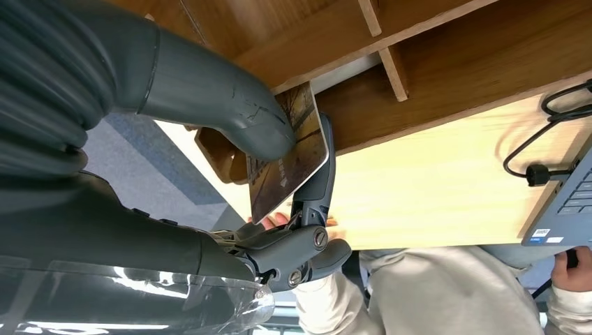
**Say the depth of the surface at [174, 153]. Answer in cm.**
Approximately 158.7cm.

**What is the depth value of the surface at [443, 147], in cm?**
The depth is 31.9cm.

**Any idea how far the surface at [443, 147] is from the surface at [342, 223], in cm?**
approx 21.0cm

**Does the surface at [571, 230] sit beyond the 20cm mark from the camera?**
yes

